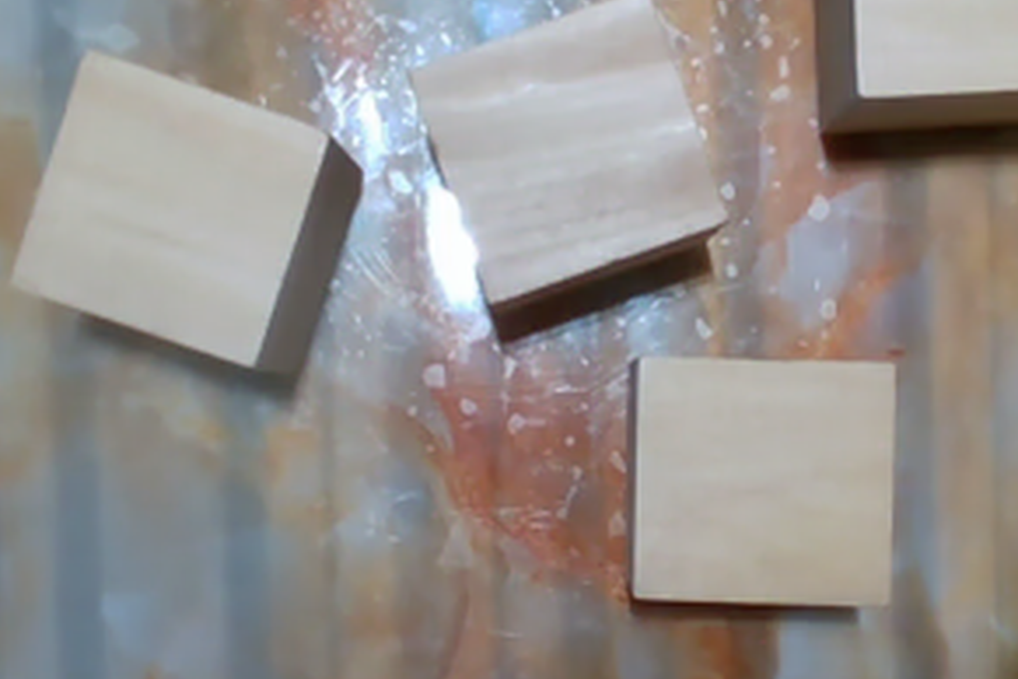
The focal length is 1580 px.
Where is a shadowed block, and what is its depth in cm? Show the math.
Position in the image: (564, 131)
Edges: (530, 33), (612, 270)
Span in the image = √((612 − 530)² + (270 − 33)²) = 251 px
Actual span ≈ 5.9 cm
Depth = focal length × actual span ÷ span in the image = 1580 × 5.9 ÷ 251 = 37.1 cm
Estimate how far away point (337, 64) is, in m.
0.426
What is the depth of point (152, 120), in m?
0.369
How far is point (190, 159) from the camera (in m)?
0.369
